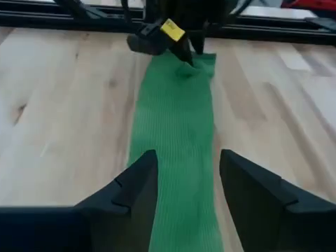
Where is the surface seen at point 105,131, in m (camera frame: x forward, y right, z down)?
(0.264, -0.073, 0.006)

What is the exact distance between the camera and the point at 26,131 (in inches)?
9.99

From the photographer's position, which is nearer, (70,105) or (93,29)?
(70,105)

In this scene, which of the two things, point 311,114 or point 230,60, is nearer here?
point 311,114

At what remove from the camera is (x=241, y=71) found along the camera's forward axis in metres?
0.373

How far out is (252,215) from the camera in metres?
0.075

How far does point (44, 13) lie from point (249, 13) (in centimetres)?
43.6

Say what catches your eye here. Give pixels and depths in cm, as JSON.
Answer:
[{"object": "bandage", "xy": [172, 119], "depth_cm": 28.5}]

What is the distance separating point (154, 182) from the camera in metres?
0.093

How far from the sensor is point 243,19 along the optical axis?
0.474m

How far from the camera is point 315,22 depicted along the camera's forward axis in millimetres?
493

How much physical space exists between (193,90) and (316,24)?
367 mm

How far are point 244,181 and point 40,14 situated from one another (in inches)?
18.95

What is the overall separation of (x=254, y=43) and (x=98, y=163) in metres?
0.376

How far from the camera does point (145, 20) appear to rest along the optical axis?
16.74 inches

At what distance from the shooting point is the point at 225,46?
1.394ft

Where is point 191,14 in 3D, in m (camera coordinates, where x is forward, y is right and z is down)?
(0.296, 0.031, -0.146)
